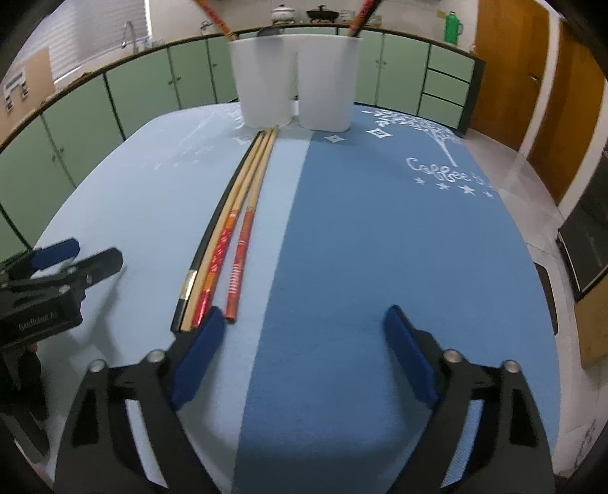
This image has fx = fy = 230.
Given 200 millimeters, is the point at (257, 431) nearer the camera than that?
Yep

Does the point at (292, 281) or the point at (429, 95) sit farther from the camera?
The point at (429, 95)

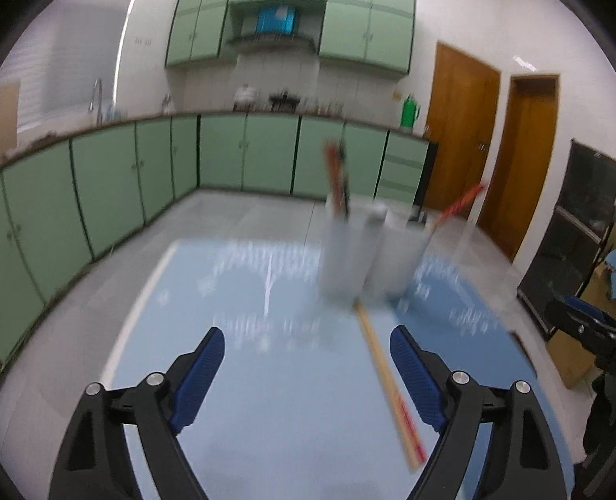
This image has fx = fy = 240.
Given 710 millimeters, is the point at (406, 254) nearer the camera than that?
Yep

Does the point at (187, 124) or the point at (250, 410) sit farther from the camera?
The point at (187, 124)

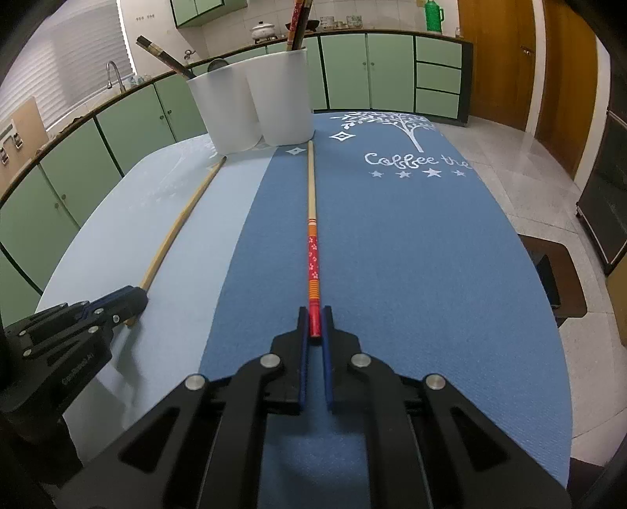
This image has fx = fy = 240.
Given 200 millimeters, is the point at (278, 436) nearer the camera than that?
Yep

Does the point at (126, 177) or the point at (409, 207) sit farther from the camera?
The point at (126, 177)

